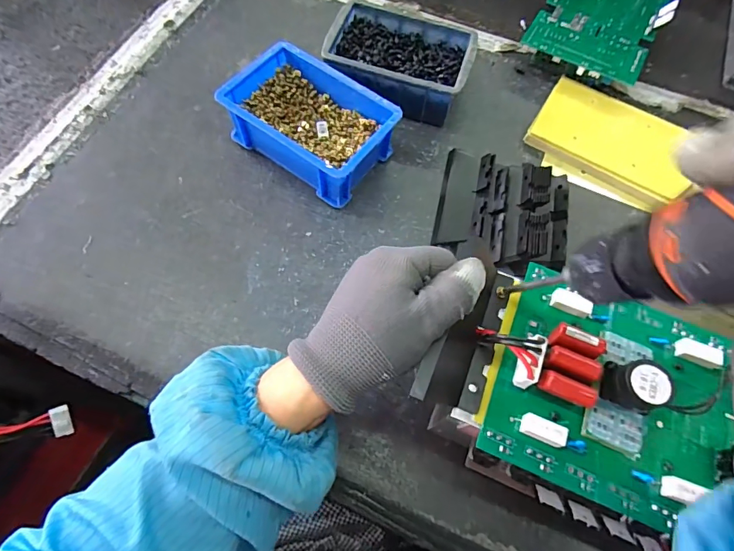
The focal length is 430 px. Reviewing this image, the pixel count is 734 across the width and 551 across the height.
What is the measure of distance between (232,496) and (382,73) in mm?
385

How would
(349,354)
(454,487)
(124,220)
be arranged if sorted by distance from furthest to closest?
(124,220) → (454,487) → (349,354)

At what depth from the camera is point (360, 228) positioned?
40.7cm

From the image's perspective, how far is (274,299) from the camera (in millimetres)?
370

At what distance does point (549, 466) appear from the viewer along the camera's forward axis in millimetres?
235

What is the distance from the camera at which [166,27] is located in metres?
0.515

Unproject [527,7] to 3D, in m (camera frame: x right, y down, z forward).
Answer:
(0.210, -0.351, 0.565)

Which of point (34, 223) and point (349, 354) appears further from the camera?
point (34, 223)

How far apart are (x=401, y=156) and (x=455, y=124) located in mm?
79

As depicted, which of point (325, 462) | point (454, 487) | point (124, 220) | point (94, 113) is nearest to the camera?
point (325, 462)

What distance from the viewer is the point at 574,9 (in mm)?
520

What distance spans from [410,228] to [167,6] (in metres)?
0.426

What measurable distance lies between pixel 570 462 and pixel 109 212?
41.3 cm

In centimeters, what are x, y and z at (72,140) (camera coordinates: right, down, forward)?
(-29.5, -13.5, 43.3)

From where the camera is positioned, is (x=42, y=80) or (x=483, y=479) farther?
(x=42, y=80)

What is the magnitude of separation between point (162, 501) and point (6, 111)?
0.445 m

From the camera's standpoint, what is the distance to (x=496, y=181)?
0.419 metres

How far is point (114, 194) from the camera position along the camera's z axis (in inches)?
15.78

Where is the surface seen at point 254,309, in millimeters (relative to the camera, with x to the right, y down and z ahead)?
(-96, 29, 365)

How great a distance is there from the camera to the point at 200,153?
1.415 feet

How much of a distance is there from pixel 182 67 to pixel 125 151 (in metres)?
0.132

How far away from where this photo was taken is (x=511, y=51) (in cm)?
52.5
